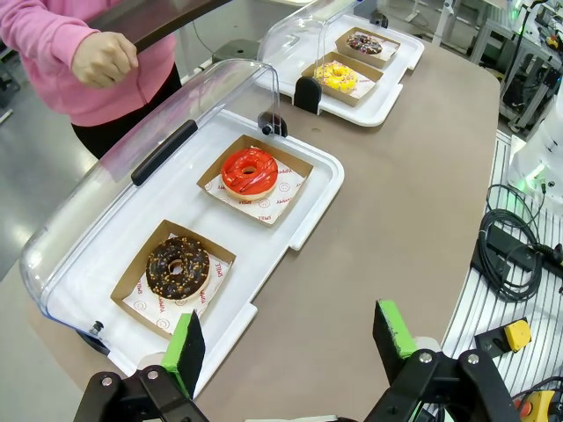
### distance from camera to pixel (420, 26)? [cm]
257.2 cm

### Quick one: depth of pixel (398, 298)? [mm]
433 mm

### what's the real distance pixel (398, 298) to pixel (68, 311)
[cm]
48.8 cm

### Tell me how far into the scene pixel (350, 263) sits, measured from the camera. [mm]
460 mm

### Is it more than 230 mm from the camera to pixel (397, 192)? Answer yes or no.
Yes

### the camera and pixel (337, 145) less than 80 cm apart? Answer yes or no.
Yes

